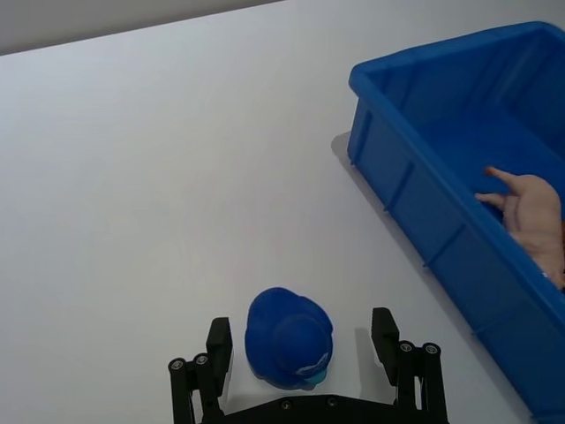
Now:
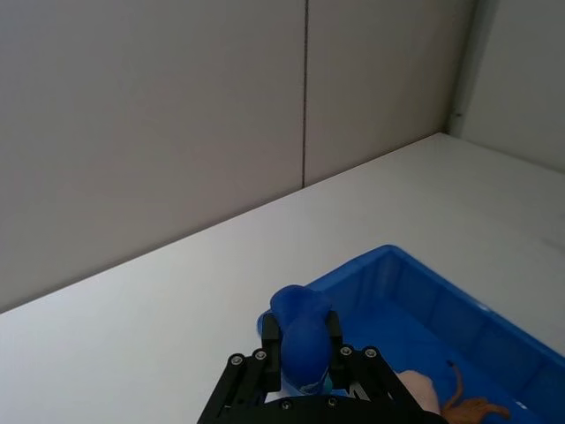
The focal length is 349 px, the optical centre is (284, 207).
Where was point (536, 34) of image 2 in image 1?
out of view
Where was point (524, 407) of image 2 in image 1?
out of view
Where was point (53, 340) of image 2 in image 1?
[96, 80]
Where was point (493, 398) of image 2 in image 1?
out of view
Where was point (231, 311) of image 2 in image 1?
[304, 87]
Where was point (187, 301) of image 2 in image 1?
[251, 69]
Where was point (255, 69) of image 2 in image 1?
out of view
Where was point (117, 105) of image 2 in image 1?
out of view
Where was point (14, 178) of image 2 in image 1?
out of view
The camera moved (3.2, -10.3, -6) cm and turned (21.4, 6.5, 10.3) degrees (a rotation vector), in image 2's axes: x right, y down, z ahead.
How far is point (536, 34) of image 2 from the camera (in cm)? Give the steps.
Same point in image 1: out of view, so can't triangulate
Depth by eye: about 63.0 cm
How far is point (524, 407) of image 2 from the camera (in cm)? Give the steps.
Same point in image 1: out of view, so can't triangulate
Depth by eye: about 29.8 cm
